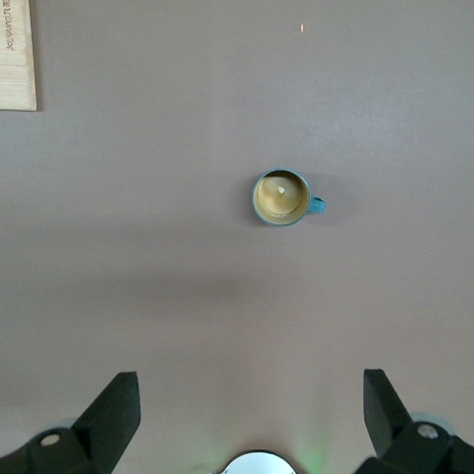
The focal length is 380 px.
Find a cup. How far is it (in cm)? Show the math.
Location: (281, 195)
Edges: (254, 207), (308, 186)
Span in the image = sqrt((308 - 254)^2 + (207 - 186)^2) = 58 px
Actual span: about 9.2 cm
Depth = focal length * actual span / span in the image = 380 * 9.2 / 58 = 60.3 cm
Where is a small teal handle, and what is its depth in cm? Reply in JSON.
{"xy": [317, 204], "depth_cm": 62.0}
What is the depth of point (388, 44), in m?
0.59
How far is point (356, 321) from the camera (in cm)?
67.1
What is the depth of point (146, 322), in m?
0.68
